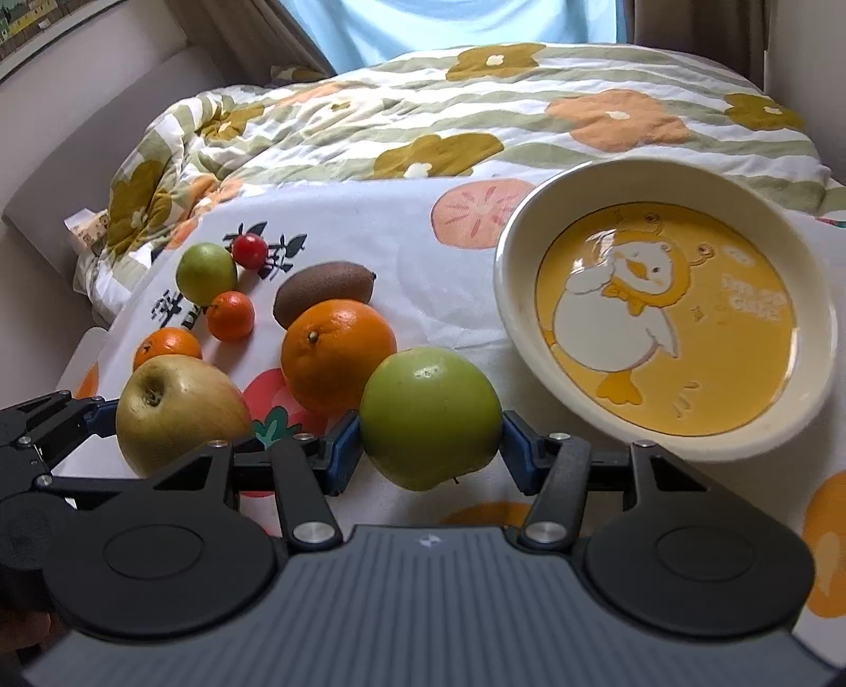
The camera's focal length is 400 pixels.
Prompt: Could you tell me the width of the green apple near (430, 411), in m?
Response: 0.045

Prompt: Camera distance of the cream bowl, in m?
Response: 0.229

